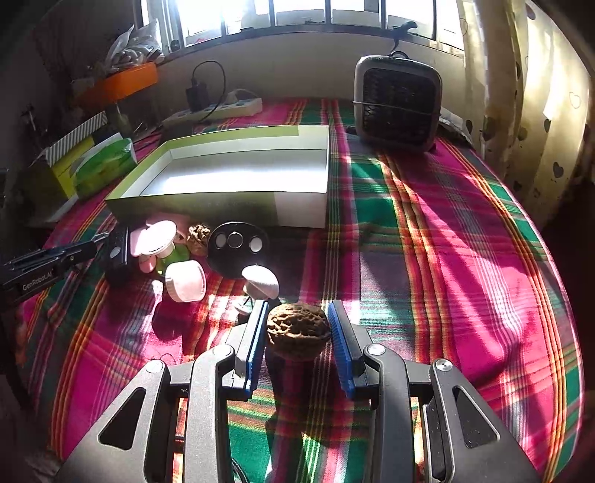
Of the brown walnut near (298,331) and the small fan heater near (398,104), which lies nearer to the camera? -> the brown walnut
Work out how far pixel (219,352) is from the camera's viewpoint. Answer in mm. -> 74 mm
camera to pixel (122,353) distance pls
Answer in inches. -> 4.6 in
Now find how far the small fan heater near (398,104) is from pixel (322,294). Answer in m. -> 0.255 m
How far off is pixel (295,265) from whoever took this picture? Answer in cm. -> 16.3 cm
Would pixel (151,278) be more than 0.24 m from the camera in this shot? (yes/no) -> no
